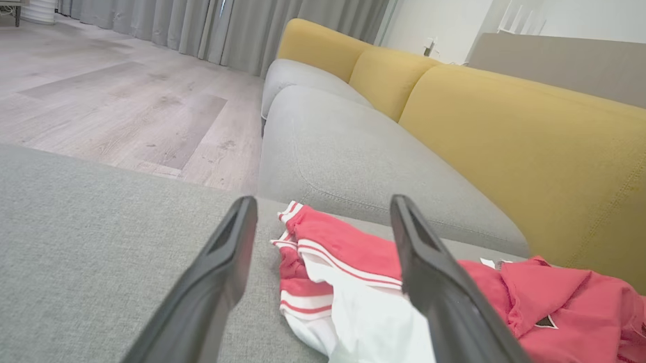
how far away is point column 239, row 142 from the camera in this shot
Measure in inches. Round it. 64 in
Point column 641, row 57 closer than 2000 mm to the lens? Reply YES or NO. YES
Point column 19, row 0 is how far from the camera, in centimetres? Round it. 209 cm
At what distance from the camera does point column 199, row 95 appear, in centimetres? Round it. 213 cm
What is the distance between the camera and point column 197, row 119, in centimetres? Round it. 171 cm
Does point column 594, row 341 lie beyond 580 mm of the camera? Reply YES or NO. NO
